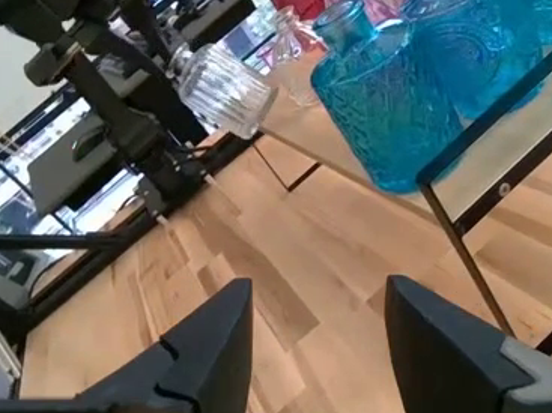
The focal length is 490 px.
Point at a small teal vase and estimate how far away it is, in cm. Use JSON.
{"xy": [470, 15], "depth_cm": 24.7}
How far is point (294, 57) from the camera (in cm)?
44.5
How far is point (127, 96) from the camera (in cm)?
116.7
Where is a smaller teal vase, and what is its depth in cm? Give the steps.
Pixel: (382, 98)
Edge pixels: (333, 121), (428, 64)
Size in the image = sqrt((428 - 333)^2 + (121 - 64)^2) = 111 px
Physical size ≈ 5.8 cm
Depth = focal length * physical size / size in the image = 490 * 5.8 / 111 = 25.6 cm
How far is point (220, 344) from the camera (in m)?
0.07
